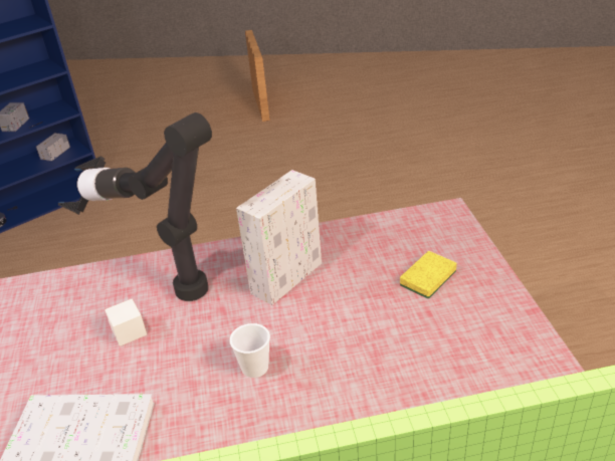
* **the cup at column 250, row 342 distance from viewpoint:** 1.2 m
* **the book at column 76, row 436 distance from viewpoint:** 1.1 m
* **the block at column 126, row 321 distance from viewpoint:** 1.2 m
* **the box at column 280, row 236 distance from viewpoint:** 1.3 m
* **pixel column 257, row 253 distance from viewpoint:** 1.3 m
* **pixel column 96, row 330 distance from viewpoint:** 1.3 m
